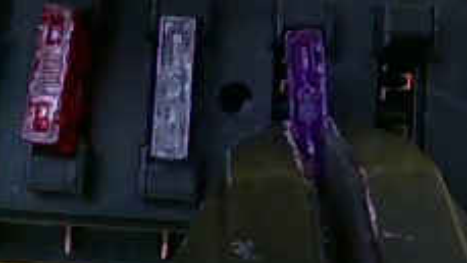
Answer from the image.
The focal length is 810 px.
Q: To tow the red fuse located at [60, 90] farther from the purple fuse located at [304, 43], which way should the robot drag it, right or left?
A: left
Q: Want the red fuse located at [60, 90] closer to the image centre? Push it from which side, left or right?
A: left
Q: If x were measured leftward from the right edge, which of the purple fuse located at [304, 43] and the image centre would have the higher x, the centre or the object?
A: the centre
